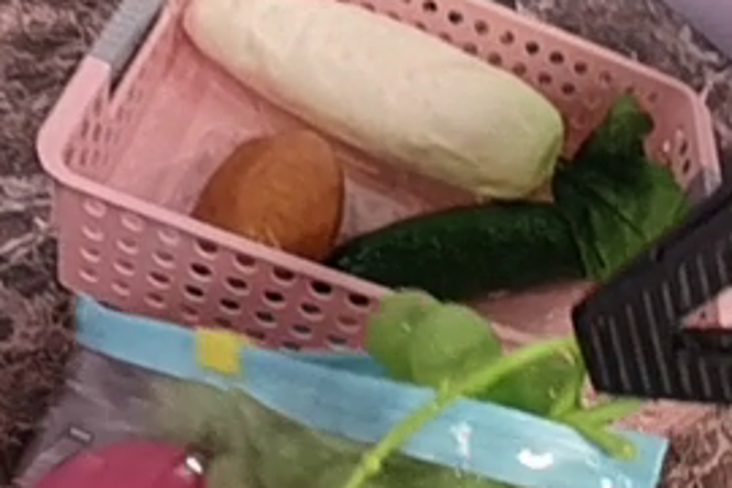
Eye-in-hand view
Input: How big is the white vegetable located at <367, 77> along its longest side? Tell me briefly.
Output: 19.5cm, roughly.
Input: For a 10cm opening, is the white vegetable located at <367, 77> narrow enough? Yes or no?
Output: Yes.
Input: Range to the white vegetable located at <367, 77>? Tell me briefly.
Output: Maybe 43.4cm.
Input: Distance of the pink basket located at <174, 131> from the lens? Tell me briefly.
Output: I'd say 45.2cm.
